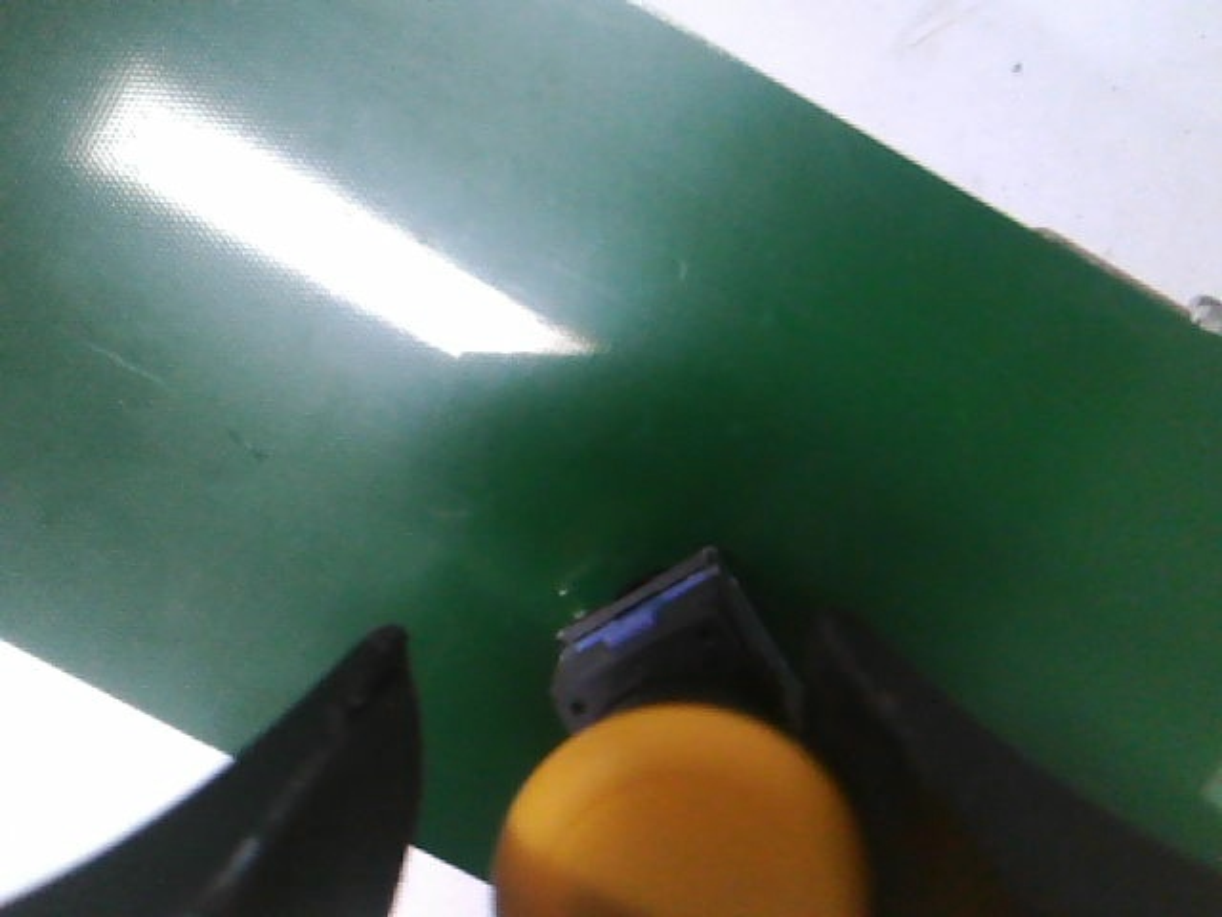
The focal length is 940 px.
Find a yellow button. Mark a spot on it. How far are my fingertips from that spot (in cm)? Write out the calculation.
Where the fingertips would meet: pixel (629, 694), depth ~ 11.7 cm
Yellow button: pixel (676, 810), depth ~ 8.8 cm
Ahead = object depth - fingertip depth = 8.8 - 11.7 = -2.9 cm
Right of the fingertips ~ 0.4 cm
Down from the fingertips ~ 0.3 cm
Total distance = sqrt(ahead**2 + right**2 + down**2) = sqrt((-2.9)**2 + 0.4**2 + 0.3**2) = 2.9 cm
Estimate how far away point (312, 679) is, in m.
0.166
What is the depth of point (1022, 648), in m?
0.171
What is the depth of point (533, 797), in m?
0.096
